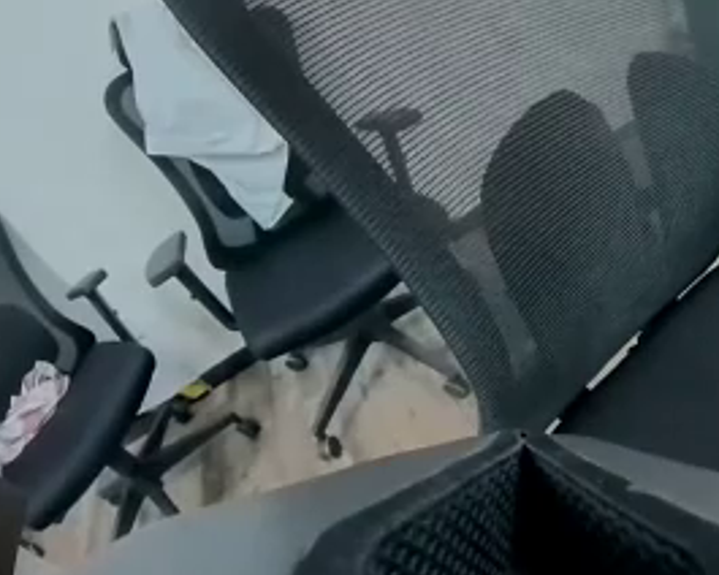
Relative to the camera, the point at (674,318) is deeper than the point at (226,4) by 16.9cm.
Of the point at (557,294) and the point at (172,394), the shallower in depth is the point at (557,294).
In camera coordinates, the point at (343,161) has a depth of 23.2cm.
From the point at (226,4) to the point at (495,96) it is 17.1cm.
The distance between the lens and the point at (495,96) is 24.1cm.
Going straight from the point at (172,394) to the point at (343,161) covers 155.1cm.
